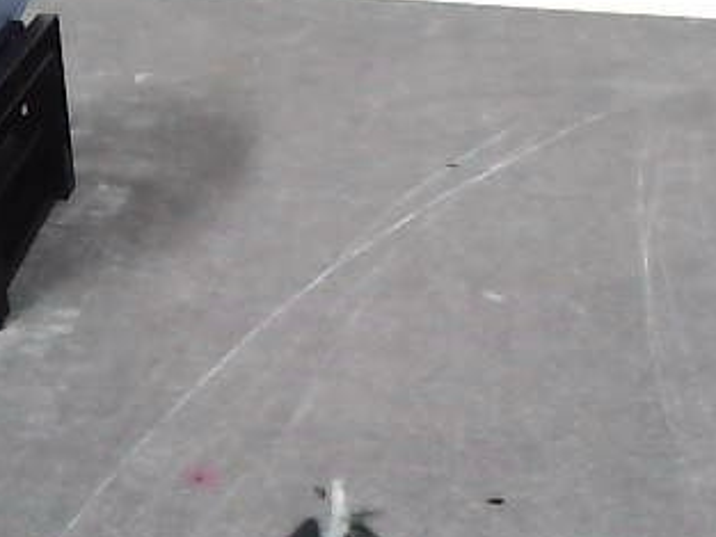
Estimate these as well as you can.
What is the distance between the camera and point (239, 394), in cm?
34.4 cm

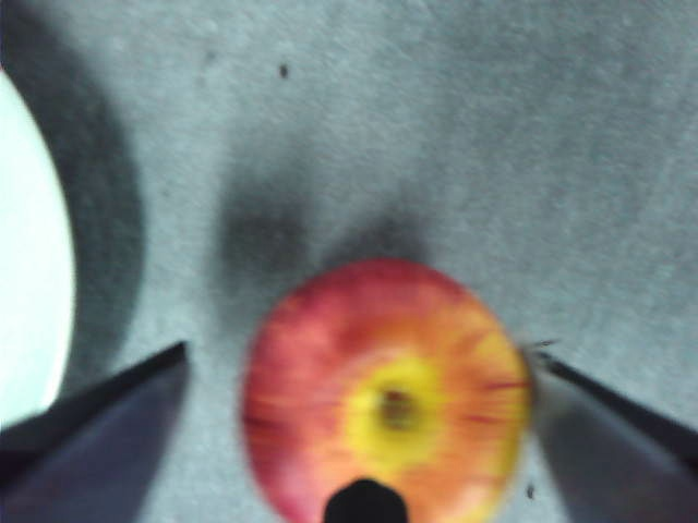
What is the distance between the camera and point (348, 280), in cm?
11.2 cm

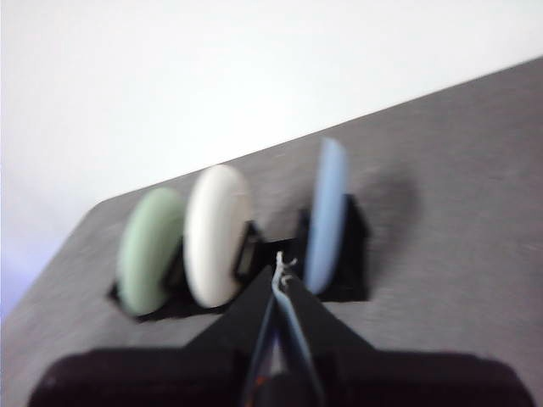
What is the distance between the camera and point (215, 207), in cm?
47.2 cm

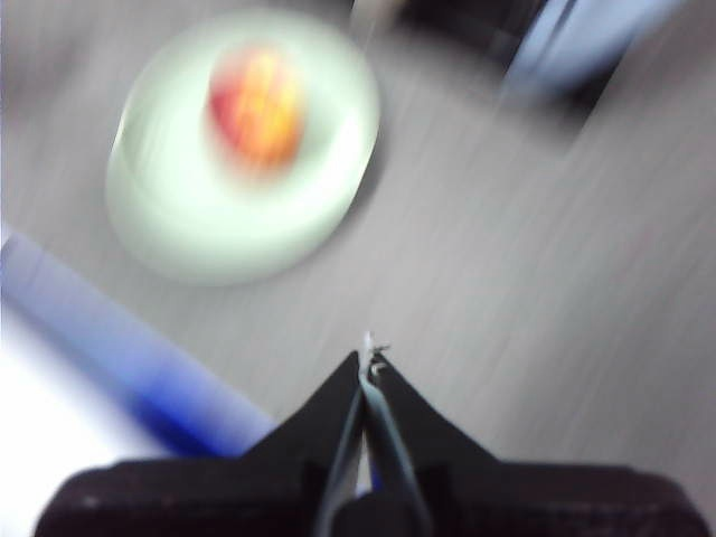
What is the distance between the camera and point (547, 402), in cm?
34.3 cm

